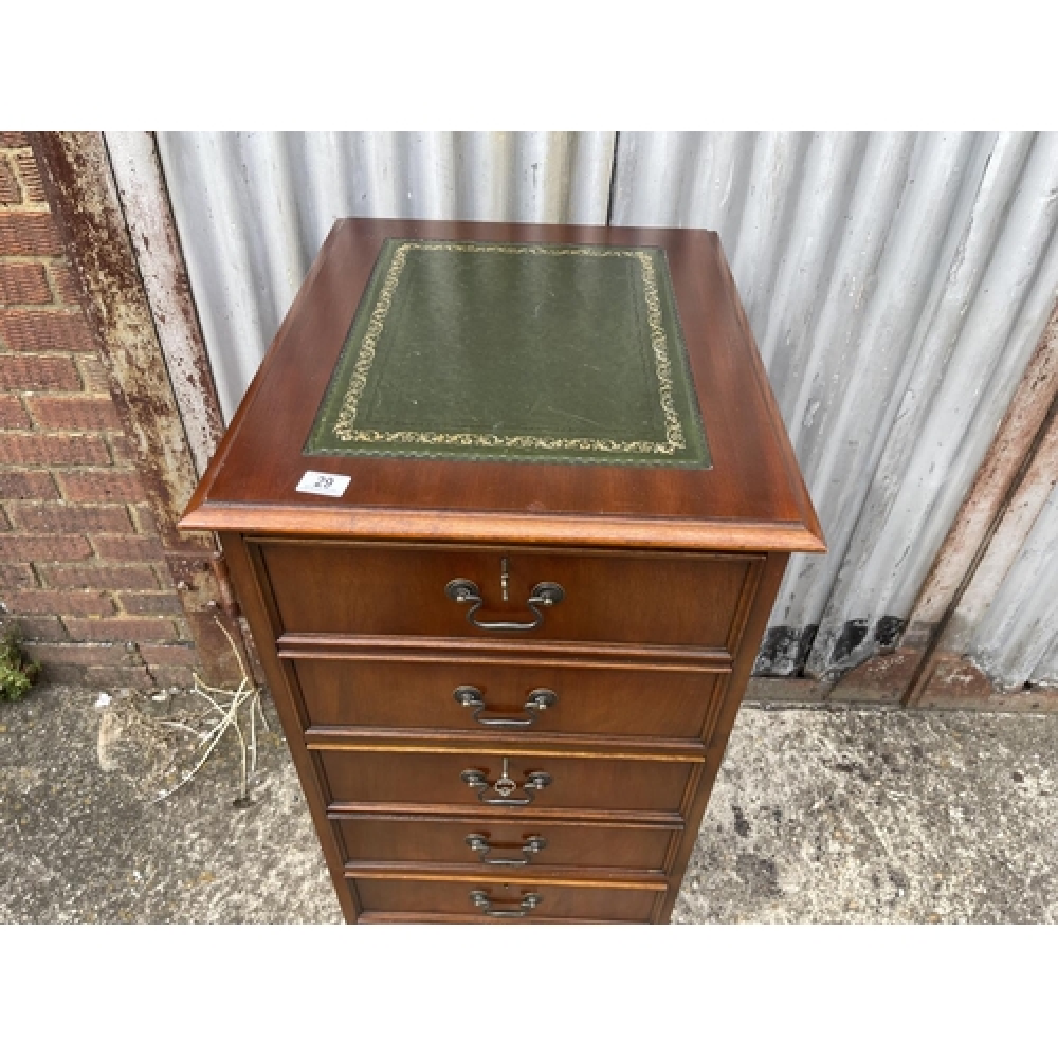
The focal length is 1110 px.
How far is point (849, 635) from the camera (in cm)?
187.3
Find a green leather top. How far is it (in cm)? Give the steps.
Pixel: (513, 358)
Edges: (339, 358), (686, 358)
Size in pixels = 686 - 339 = 347 px
Actual size: about 36.2 cm
Distance from the camera = focal length * actual size / size in pixels = 1110 * 36.2 / 347 = 115.8 cm
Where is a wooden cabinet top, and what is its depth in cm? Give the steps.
Pixel: (511, 398)
Edges: (244, 398), (771, 398)
Size in pixels = 771 - 244 = 527 px
Actual size: about 52.7 cm
Distance from the camera = focal length * actual size / size in pixels = 1110 * 52.7 / 527 = 111.0 cm
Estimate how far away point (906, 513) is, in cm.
168.5
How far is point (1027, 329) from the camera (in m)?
1.48
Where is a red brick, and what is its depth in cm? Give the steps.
Pixel: (98, 576)
Edges: (37, 572), (157, 578)
Size in pixels = sqrt((157 - 37)^2 + (578 - 572)^2) = 120 px
Actual size: about 19.4 cm
Distance from the camera = focal length * actual size / size in pixels = 1110 * 19.4 / 120 = 179.4 cm
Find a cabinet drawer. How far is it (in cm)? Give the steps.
Pixel: (576, 618)
Edges: (271, 585), (745, 602)
Size in pixels = sqrt((745 - 271)^2 + (602 - 585)^2) = 474 px
Actual size: about 46.0 cm
Distance from the camera = focal length * actual size / size in pixels = 1110 * 46.0 / 474 = 107.7 cm
